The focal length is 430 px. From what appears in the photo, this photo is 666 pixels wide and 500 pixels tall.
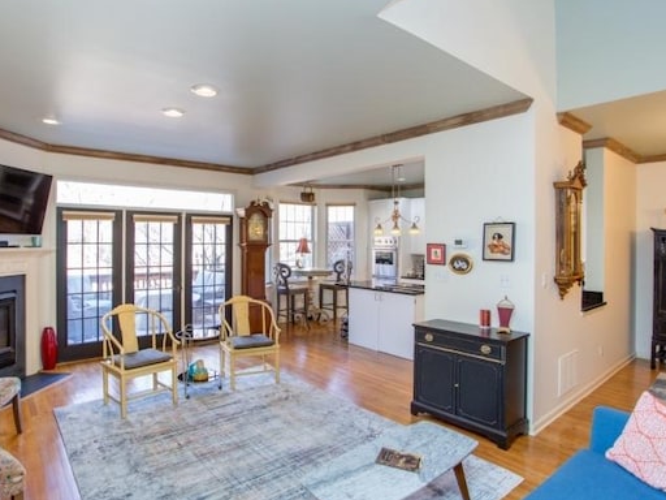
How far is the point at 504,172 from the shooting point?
372 centimetres

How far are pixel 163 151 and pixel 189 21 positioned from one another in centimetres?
355

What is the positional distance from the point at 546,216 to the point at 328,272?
14.7 ft

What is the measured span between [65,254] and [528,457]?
17.3ft

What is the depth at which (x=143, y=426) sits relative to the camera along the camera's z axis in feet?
11.5

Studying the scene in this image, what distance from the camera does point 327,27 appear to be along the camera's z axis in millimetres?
2279

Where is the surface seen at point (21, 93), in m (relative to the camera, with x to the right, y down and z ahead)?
(-2.40, -1.21, 3.12)

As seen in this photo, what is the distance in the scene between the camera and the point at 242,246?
6558 mm

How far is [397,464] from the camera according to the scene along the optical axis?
7.53 ft

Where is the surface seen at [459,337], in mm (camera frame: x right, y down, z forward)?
(1024, 713, 3601)

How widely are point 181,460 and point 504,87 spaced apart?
3576 mm

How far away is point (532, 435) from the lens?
3.60 metres

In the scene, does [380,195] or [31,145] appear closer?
[31,145]

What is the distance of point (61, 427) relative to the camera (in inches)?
134

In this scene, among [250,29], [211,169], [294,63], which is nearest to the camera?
[250,29]

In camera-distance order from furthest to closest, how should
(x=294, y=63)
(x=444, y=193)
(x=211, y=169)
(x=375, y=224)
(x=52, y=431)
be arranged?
(x=375, y=224) > (x=211, y=169) > (x=444, y=193) > (x=52, y=431) > (x=294, y=63)

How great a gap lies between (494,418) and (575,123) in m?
2.72

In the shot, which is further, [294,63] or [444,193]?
[444,193]

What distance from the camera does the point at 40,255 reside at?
4.83 metres

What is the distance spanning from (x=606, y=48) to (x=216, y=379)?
15.4ft

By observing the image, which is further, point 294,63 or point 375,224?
point 375,224

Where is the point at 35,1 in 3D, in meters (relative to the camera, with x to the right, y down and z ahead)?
(-1.39, -1.16, 1.90)

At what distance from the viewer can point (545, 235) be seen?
3728mm
